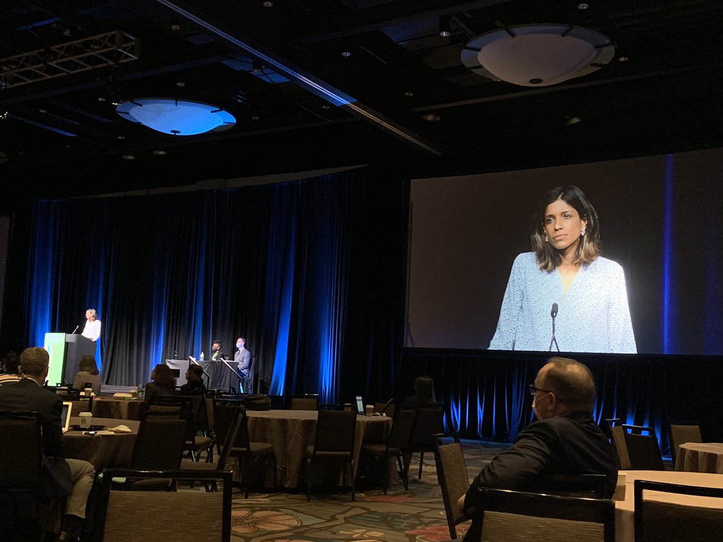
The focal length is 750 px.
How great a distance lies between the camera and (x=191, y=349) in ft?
50.3

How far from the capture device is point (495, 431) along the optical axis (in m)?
11.4

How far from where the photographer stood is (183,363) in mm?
13560

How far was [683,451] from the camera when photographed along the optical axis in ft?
16.9

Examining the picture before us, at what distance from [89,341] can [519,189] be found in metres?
7.95

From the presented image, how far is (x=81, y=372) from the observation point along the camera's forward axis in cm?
874

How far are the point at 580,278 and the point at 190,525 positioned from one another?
28.1 feet

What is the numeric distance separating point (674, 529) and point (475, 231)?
9239 millimetres

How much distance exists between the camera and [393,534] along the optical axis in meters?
5.20

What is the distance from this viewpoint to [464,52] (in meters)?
7.93

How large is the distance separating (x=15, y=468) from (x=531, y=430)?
281 centimetres

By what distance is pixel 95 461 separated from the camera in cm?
466

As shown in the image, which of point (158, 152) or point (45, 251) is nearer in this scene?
point (158, 152)

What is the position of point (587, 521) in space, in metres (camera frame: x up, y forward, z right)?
(-0.72, 2.15, 0.65)

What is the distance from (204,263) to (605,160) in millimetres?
8510

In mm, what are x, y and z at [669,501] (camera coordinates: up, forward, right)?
(-895, 2899, 1197)

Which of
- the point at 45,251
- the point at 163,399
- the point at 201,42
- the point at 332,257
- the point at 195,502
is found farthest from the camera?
the point at 45,251

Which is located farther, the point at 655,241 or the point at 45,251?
the point at 45,251

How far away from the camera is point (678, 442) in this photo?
6.08m

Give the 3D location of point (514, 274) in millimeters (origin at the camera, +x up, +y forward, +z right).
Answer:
(-51, 10862, 2222)

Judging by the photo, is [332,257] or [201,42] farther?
[332,257]

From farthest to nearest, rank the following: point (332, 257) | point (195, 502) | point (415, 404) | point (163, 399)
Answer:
point (332, 257) → point (415, 404) → point (163, 399) → point (195, 502)

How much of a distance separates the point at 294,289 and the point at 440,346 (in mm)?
3366
